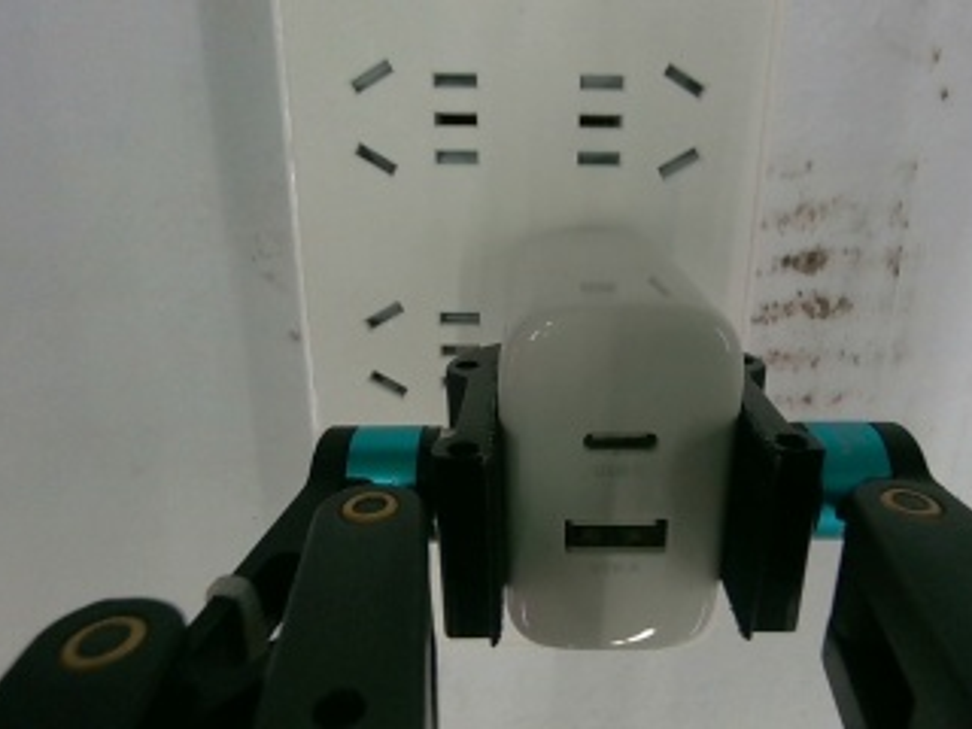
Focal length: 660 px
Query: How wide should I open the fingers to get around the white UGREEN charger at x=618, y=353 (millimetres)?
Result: 29 mm
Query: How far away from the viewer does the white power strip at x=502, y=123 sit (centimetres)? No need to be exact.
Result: 11 cm
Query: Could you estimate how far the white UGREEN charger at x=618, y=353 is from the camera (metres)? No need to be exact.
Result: 0.08 m
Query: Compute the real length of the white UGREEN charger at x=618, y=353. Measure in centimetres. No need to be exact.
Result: 7 cm
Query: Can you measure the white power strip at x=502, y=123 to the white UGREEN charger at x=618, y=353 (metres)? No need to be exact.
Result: 0.05 m
